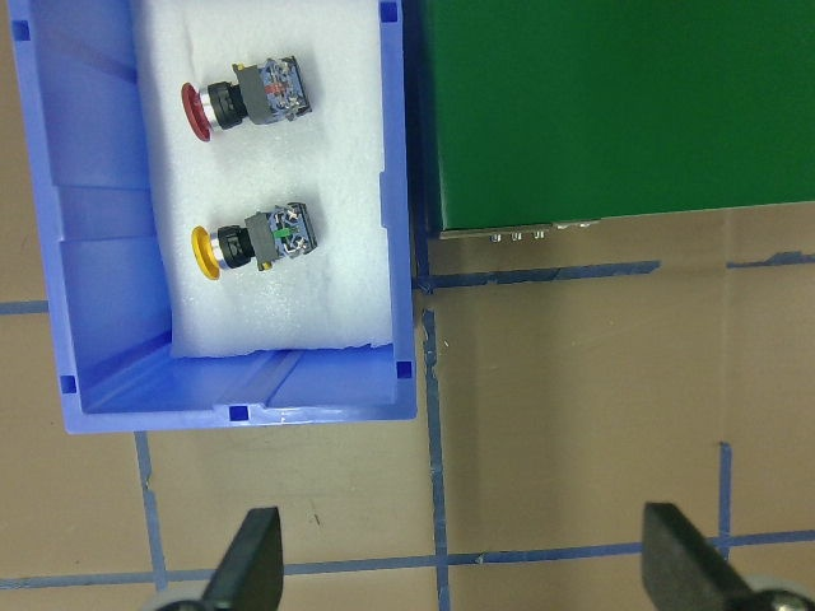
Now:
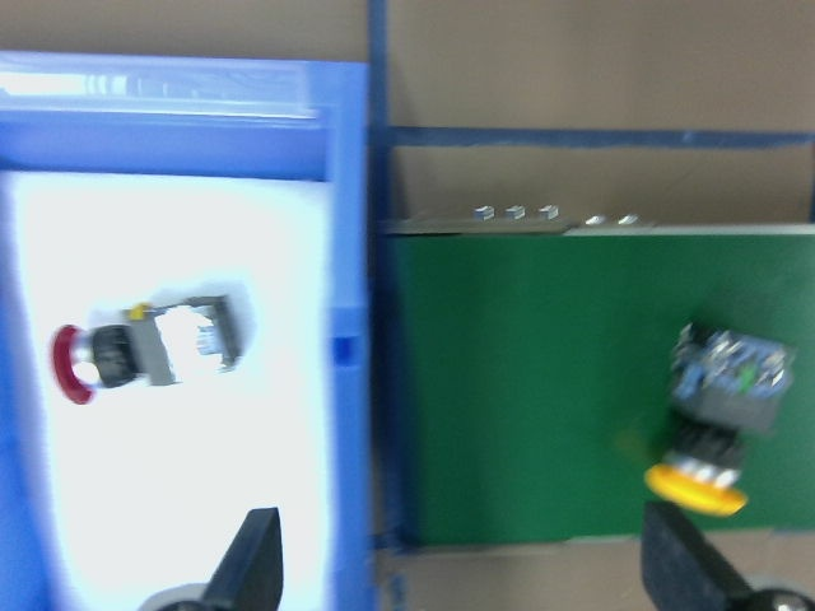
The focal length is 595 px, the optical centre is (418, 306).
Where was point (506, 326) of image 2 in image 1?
[516, 48]
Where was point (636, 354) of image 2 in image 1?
[618, 66]
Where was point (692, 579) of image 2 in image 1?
on the gripper
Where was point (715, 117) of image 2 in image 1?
out of view
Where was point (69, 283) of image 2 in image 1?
[187, 58]
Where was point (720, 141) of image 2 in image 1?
out of view
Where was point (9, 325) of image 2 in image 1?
[144, 95]
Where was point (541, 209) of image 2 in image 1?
out of view
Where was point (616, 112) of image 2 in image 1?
out of view
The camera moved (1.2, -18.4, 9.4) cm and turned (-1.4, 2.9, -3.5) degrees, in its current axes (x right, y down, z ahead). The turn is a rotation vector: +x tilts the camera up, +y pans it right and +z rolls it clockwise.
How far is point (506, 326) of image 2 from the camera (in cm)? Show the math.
Same point in image 1: (516, 48)
Lens distortion: small
With the camera's turn undone = (516, 48) rotated by (1.4, -2.9, 3.5) degrees = (502, 38)
Parallax in y = 38 - 326 = -288 px
Pixels from centre = 38 - 306 = -268 px
Depth = (focal length * move down - pixels from centre * move ahead) / parallax = (595 * (-18.4) - (-268) * 9.4) / (-288) = (-10948 - (-2519.2)) / (-288) = -8428.8 / (-288) = 29.3 cm
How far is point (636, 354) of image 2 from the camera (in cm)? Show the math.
Same point in image 1: (618, 66)
Lens distortion: small
With the camera's turn undone = (618, 66) rotated by (1.4, -2.9, 3.5) degrees = (601, 65)
Parallax in y = 65 - 354 = -289 px
Pixels from centre = 65 - 306 = -241 px
Depth = (focal length * move down - pixels from centre * move ahead) / parallax = (595 * (-18.4) - (-241) * 9.4) / (-289) = (-10948 - (-2265.4)) / (-289) = -8682.6 / (-289) = 30.0 cm
